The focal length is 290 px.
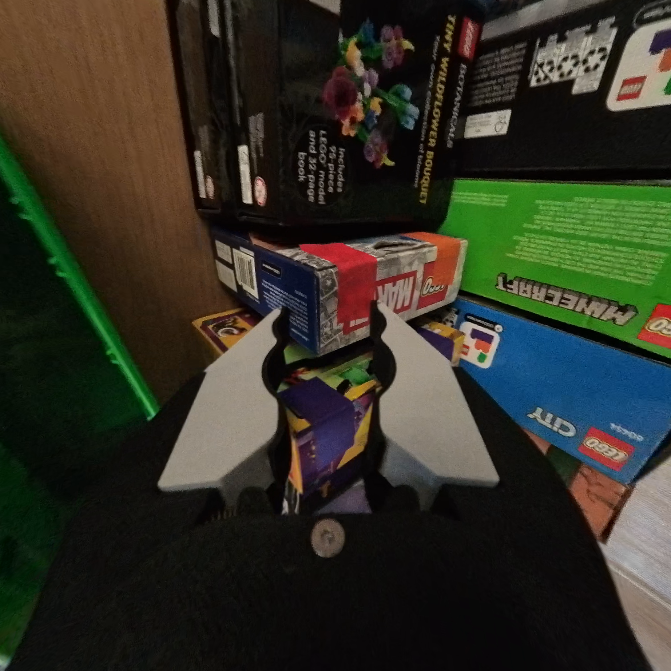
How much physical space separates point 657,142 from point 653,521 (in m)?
0.481

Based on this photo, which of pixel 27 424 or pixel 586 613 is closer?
pixel 586 613

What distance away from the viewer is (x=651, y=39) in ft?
0.417

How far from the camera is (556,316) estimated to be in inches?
6.90

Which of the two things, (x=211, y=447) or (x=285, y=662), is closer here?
(x=285, y=662)

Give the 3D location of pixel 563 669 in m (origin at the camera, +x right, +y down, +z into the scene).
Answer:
(0.029, 0.043, 0.038)

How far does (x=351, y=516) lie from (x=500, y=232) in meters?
0.193

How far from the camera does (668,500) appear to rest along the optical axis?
14.17 inches

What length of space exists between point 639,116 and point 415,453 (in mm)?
188

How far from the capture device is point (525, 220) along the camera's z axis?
0.571 ft

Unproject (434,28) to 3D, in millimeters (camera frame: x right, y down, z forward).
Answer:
(49, -154, 147)

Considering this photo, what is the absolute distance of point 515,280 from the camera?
0.606ft

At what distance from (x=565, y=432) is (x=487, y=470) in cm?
16.7

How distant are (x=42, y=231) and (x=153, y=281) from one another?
11.8cm

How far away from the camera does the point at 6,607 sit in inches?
5.69

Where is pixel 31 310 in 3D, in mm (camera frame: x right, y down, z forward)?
(-183, -15, 174)

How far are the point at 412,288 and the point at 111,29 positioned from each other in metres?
0.216

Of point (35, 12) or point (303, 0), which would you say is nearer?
point (303, 0)

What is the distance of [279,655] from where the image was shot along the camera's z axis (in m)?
0.039

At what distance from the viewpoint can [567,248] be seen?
16.1cm

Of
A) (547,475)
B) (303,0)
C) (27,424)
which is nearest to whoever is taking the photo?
(547,475)

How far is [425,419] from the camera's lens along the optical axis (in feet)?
0.253

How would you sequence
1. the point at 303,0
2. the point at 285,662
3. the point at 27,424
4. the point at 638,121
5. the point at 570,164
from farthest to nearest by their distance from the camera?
the point at 27,424
the point at 570,164
the point at 638,121
the point at 303,0
the point at 285,662
